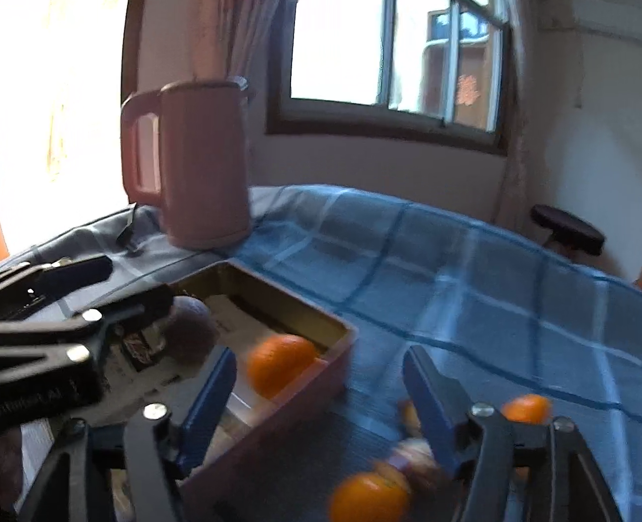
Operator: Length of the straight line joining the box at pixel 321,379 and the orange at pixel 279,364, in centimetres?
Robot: Estimated: 2.9 cm.
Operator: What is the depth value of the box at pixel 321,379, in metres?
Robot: Somewhere near 0.165 m.
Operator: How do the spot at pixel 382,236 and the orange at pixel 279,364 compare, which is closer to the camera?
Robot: The closer one is the orange at pixel 279,364.
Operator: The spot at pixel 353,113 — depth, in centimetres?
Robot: Estimated at 128.6 cm.
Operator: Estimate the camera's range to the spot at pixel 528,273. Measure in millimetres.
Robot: 313 mm, roughly.
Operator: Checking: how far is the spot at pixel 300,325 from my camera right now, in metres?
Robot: Approximately 0.237 m.
